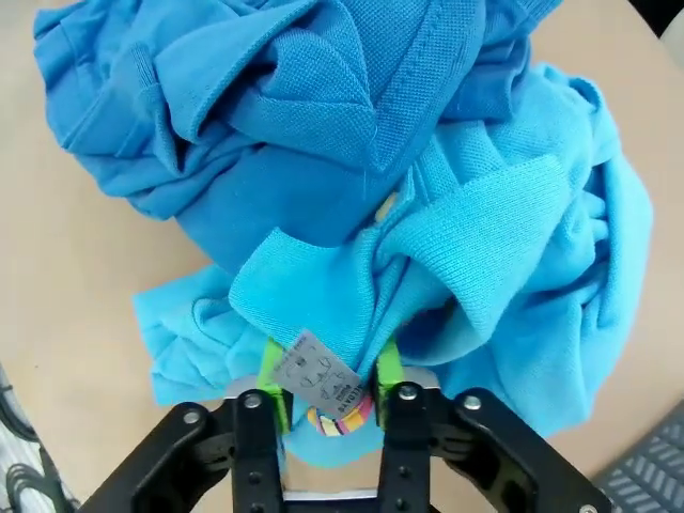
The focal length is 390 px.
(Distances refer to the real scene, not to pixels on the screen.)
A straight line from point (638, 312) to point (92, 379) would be 0.355 metres long.
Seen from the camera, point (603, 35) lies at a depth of 0.193 metres.
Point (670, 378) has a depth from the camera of 0.175 metres.
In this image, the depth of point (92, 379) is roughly 0.221 metres.
